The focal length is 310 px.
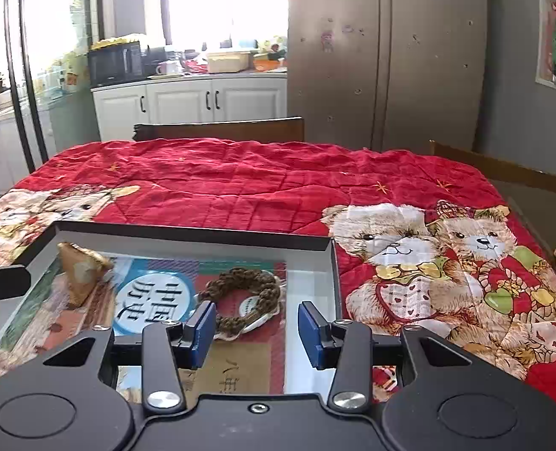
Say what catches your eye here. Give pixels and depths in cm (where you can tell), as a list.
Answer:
- book (158,299): 26.4 cm
- gold wrapped packet (84,272): 25.2 cm
- bead bracelet (245,297)
- shallow box (328,270)
- red-quilted table (243,185): 46.7 cm

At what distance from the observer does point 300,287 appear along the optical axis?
0.278 m

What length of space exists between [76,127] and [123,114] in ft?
1.348

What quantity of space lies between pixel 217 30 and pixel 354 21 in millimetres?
1224

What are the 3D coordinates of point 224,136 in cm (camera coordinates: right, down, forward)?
(-13.6, -23.0, 78.6)

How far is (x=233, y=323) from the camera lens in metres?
0.227

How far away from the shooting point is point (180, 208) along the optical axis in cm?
41.1

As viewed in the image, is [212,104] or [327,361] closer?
[327,361]

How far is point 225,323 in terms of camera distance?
0.739ft

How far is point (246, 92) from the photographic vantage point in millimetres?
1696

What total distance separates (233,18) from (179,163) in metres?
1.896

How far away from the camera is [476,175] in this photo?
0.523 m

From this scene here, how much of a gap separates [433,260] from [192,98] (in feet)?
5.800

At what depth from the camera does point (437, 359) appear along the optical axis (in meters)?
0.076

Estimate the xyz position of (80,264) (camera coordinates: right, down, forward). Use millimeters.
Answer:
(-183, 36, 252)

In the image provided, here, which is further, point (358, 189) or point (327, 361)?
point (358, 189)

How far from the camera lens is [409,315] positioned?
25.6cm

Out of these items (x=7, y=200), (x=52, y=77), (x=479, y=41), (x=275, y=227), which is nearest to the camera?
(x=275, y=227)
